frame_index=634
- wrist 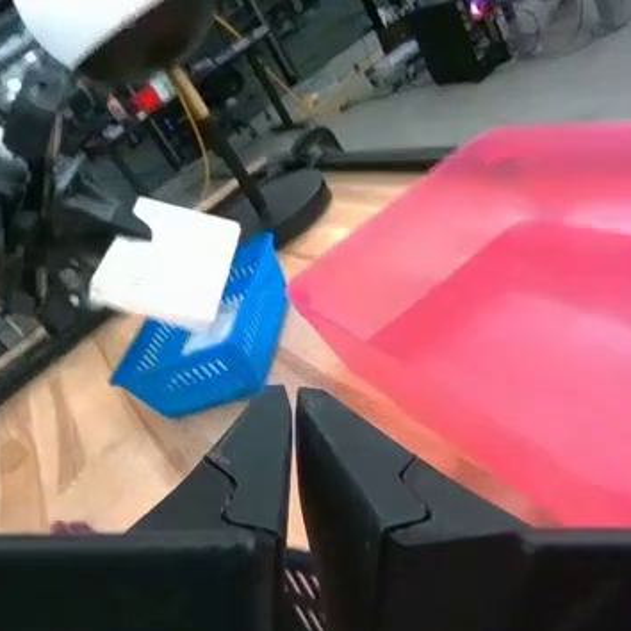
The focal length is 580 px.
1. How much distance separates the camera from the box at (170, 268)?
About 41.9 cm
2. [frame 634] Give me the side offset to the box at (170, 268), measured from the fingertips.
Left 6.6 cm
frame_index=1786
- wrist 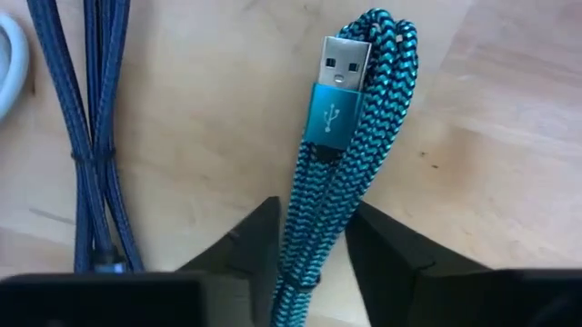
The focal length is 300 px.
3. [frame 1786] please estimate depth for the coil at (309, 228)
About 8.6 cm
